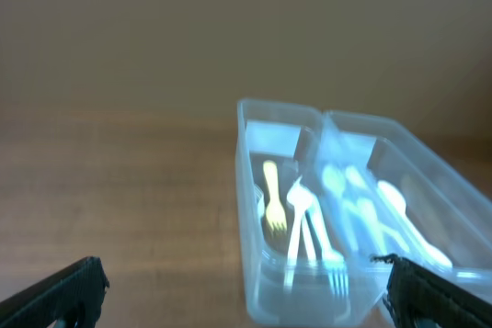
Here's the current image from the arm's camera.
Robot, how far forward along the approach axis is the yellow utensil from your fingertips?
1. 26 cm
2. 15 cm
1
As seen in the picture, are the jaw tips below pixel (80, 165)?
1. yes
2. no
1
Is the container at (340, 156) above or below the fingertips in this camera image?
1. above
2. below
1
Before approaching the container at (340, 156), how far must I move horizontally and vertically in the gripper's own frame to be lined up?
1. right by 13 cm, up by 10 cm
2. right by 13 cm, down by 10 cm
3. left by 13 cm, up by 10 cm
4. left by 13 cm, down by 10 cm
2
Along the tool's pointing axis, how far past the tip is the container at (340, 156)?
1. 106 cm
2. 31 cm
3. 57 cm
2
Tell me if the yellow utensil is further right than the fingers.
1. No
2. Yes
2
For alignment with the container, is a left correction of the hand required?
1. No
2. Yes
1
